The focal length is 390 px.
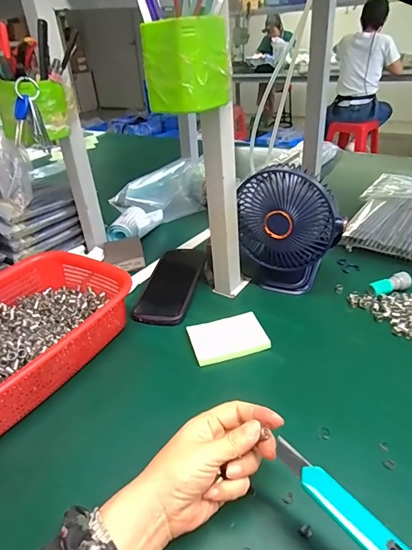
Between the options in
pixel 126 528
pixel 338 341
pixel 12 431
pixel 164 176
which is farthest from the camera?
pixel 164 176

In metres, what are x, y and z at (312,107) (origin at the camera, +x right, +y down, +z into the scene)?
(0.199, -0.313, 0.726)

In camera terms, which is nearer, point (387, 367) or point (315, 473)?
point (315, 473)

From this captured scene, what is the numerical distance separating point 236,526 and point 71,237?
1.910ft

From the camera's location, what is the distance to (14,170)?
2.075 ft

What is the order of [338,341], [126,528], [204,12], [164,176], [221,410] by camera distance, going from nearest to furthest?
[126,528] < [221,410] < [204,12] < [338,341] < [164,176]

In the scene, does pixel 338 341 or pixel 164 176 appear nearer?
pixel 338 341

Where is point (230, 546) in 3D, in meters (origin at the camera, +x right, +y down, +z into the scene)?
(0.020, 0.219, 0.314)

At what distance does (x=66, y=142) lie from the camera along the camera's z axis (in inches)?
25.54

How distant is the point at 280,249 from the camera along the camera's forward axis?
568mm

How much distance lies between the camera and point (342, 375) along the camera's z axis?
45.0cm

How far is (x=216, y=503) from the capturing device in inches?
12.33

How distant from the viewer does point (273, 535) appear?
31.8 centimetres

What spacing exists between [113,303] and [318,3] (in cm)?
58.6

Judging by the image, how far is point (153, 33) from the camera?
1.238 feet

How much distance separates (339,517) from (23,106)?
1.905ft

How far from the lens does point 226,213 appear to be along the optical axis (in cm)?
53.5

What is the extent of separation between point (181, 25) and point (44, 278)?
41.9cm

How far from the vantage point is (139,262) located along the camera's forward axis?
2.237 ft

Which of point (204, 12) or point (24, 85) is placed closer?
point (204, 12)

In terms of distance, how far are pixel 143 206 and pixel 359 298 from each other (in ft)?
1.675

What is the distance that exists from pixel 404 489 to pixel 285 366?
17.1cm

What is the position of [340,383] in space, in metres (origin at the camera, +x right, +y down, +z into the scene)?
(0.153, 0.123, 0.441)
